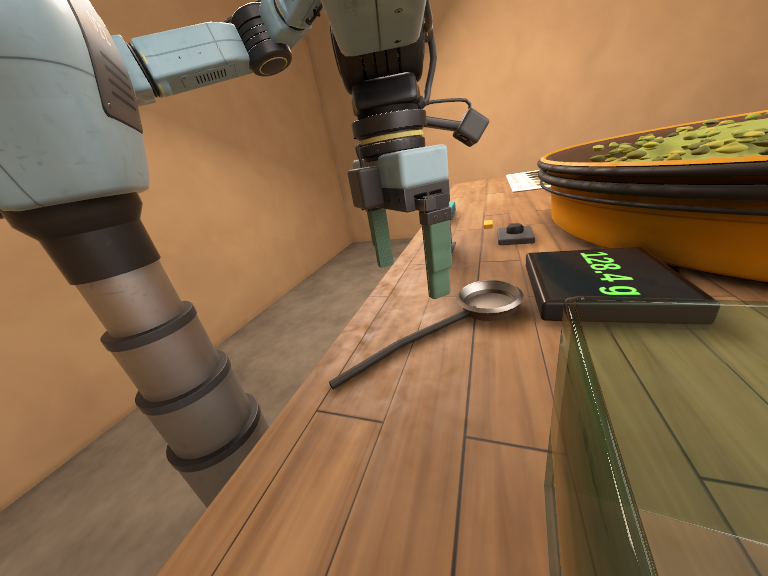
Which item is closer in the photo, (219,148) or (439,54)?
(219,148)

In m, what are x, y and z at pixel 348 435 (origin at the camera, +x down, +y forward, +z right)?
(0.165, 0.312, -0.040)

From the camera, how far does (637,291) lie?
0.402m

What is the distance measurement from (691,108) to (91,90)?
390.9 cm

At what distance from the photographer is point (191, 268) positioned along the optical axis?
190.1cm

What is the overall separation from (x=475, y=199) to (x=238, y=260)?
1856 millimetres

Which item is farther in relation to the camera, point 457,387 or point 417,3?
point 457,387

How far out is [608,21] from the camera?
235.3 centimetres

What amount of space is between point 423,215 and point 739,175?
462 mm

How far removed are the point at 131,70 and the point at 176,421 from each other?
60.4 cm

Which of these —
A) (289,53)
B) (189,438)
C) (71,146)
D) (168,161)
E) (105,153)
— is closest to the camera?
(71,146)

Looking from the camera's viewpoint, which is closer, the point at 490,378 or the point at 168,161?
the point at 490,378

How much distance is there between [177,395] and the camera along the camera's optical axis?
44.1 centimetres

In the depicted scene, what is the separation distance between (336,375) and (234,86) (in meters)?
2.771

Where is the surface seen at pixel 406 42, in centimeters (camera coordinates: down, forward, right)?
(-15.8, 18.0, 1.4)

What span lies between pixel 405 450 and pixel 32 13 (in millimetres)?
507

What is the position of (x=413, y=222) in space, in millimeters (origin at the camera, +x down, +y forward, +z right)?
(-863, 3677, 389)

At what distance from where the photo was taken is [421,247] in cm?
87.0

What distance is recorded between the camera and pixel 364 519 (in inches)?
9.30

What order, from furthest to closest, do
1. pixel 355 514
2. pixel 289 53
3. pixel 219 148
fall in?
pixel 219 148 → pixel 289 53 → pixel 355 514

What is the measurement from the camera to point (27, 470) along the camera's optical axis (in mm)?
1223

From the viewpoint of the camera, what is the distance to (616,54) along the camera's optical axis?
242.4 cm

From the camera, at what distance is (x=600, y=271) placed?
1.549 feet
